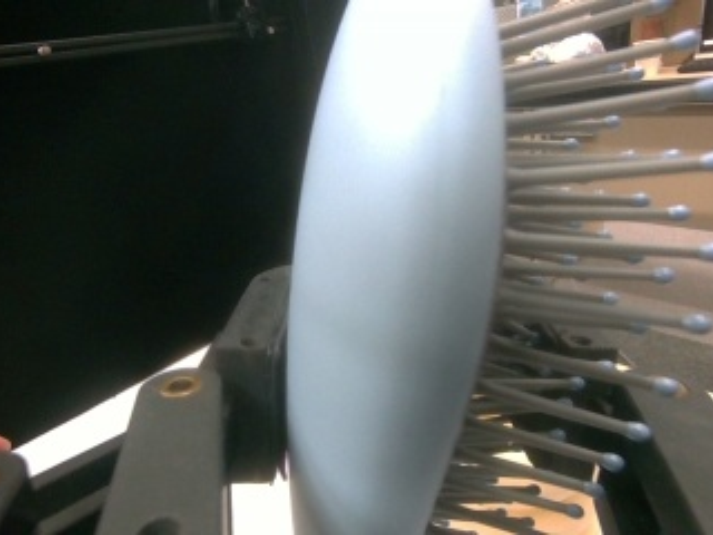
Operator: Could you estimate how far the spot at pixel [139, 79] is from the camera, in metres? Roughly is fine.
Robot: About 1.17 m from the camera.
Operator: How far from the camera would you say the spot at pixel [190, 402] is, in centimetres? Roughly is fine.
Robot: The depth is 7 cm.
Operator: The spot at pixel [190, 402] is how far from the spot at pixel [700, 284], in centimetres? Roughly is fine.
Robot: They're about 198 cm apart.
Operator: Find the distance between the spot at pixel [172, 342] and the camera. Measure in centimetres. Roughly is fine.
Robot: Its depth is about 136 cm.
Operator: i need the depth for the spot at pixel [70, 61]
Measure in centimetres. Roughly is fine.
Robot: About 107 cm.
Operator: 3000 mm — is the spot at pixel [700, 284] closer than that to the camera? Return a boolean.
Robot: True
